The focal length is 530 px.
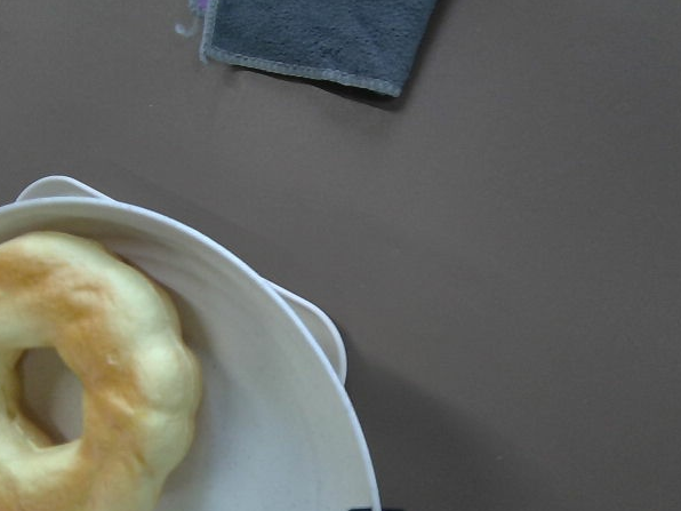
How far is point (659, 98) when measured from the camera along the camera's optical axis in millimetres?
234

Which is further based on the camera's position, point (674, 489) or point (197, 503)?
point (674, 489)

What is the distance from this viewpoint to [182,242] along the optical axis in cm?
18.1

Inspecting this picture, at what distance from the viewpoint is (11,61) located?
0.329 metres

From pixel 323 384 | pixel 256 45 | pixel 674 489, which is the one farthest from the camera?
pixel 256 45

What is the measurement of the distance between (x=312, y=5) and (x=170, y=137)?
0.106 metres

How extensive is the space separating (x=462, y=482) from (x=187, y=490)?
130 mm

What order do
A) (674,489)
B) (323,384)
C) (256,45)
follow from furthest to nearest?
(256,45)
(674,489)
(323,384)

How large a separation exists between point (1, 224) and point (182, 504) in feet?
0.392

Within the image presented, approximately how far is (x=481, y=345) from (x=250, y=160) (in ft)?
0.500

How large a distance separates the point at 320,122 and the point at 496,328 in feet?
0.444

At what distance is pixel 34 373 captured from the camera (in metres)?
0.190

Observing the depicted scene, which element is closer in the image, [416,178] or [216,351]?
[216,351]

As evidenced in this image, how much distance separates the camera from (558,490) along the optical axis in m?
0.242

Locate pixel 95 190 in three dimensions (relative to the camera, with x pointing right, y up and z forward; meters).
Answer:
(-0.145, 0.039, 0.310)

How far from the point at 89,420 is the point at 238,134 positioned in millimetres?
169

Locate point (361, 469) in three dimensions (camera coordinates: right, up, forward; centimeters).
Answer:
(0.7, -7.0, 17.5)

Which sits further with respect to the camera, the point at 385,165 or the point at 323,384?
the point at 385,165

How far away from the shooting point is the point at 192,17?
0.968 feet

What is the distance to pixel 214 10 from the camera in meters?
0.287

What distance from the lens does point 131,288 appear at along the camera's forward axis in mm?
179

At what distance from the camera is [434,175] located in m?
0.259

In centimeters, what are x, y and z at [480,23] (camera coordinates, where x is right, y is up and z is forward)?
(6.7, 11.2, 25.5)
